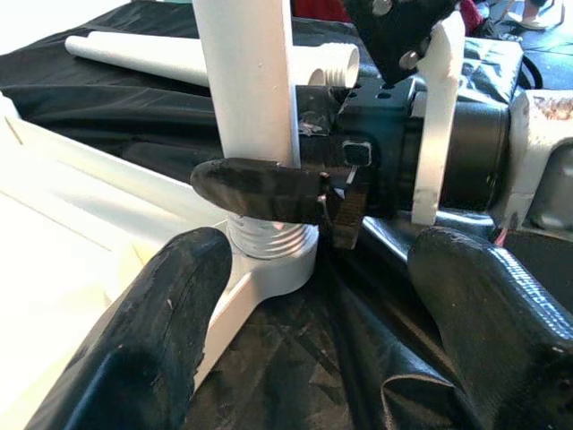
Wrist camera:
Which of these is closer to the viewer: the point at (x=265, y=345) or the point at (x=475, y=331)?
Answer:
the point at (x=475, y=331)
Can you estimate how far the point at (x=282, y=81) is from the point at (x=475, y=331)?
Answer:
about 105 millimetres
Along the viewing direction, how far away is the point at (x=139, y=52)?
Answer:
about 388 millimetres
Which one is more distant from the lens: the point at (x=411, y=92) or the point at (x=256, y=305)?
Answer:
the point at (x=256, y=305)
